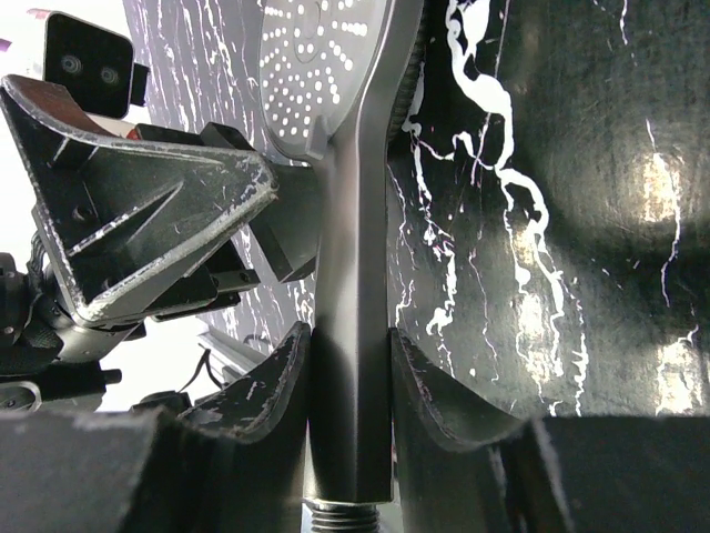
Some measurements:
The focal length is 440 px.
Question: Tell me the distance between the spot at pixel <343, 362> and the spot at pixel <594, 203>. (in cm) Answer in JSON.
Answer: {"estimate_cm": 9.5}

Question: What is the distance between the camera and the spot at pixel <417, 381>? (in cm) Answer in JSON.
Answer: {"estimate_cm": 9.0}

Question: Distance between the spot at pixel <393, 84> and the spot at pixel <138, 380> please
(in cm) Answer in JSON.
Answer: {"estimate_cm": 79.2}

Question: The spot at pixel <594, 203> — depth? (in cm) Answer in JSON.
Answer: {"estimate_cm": 14.0}

